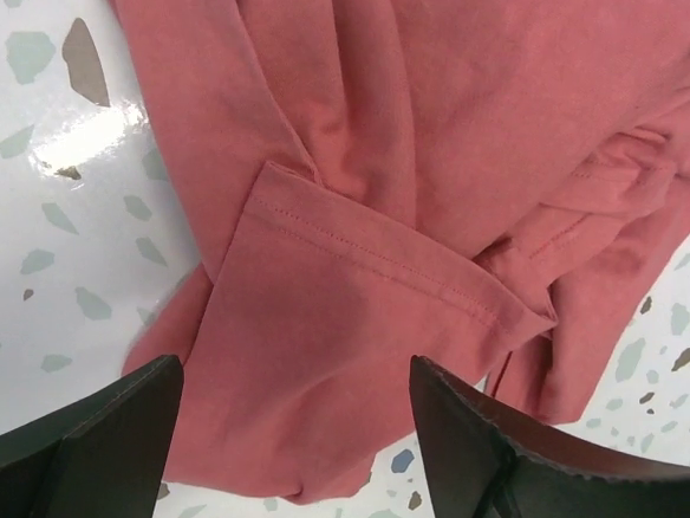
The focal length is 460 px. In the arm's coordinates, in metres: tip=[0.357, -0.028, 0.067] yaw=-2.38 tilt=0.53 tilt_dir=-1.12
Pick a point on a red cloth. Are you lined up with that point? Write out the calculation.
Red cloth: at (444, 180)
Going straight down, the gripper lands at: (281, 317)
Error right in the image ~ 0.060 m
Error up in the image ~ 0.054 m
Image right, in the arm's axes = (cos(yaw), sin(yaw)) = (cos(-2.38), sin(-2.38)) = (-0.724, -0.690)
Image up, in the arm's axes = (-sin(yaw), cos(yaw)) = (0.690, -0.724)
Move = error right * image right + error up * image up = 0.060 * (-0.724, -0.690) + 0.054 * (0.690, -0.724) = (-0.006, -0.080) m
Goal = tip + move = (0.357, -0.028) + (-0.006, -0.080) = (0.351, -0.108) m
Distance to move = sqrt((-0.006)**2 + (-0.080)**2) = 0.080 m
Lined up (within 0.02 m)? 0.080 >= 0.02, so no
